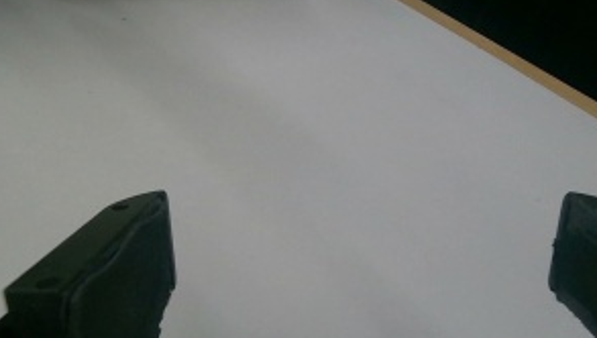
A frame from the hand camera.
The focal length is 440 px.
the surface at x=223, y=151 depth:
23.0 centimeters
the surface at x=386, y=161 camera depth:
25.4 centimeters
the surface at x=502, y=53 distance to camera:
48.6 centimeters
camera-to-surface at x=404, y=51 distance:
37.8 centimeters
